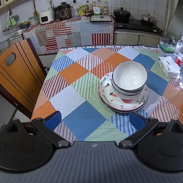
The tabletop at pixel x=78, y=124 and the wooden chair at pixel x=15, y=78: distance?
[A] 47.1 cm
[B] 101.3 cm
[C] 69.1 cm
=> [A] 47.1 cm
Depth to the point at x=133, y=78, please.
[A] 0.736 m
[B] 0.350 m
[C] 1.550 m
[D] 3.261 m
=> [B] 0.350 m
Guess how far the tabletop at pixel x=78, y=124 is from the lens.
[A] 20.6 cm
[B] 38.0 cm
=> [B] 38.0 cm
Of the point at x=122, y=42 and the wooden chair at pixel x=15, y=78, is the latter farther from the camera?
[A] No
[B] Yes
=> [A] No
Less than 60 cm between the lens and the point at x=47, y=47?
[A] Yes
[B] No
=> [B] No
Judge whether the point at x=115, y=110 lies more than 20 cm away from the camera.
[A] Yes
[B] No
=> [A] Yes
